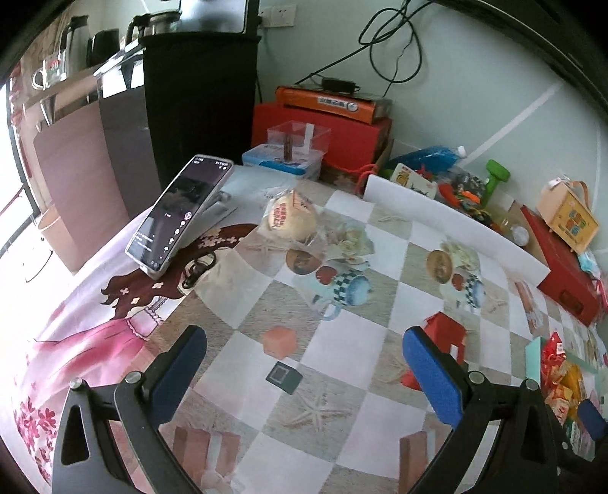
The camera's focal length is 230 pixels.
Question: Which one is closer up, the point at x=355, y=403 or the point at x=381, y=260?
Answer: the point at x=355, y=403

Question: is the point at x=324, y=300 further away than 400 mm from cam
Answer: no

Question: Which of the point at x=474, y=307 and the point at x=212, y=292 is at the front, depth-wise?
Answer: the point at x=212, y=292

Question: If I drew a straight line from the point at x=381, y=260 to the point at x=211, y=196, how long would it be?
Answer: 214 mm

